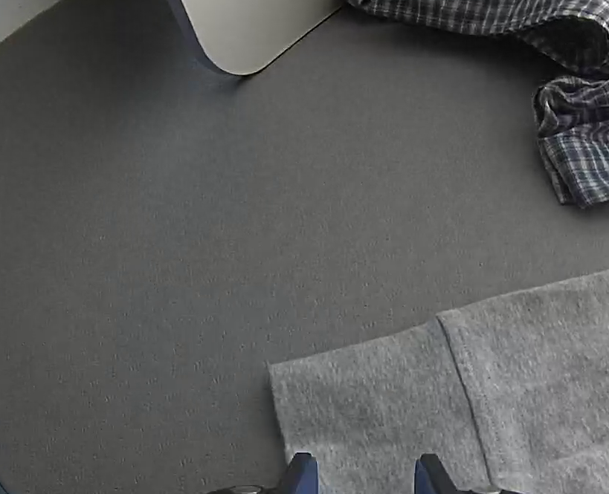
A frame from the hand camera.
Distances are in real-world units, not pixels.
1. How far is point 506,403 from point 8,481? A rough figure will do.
0.25 m.
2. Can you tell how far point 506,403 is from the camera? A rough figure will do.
0.21 m.
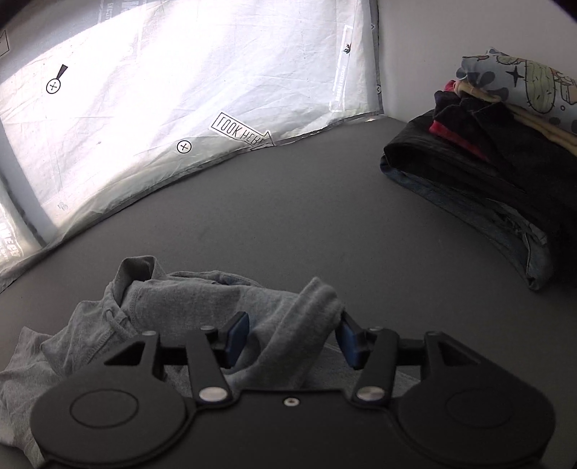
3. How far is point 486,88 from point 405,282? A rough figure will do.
0.24 m.
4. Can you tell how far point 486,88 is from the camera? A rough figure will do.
0.19 m.
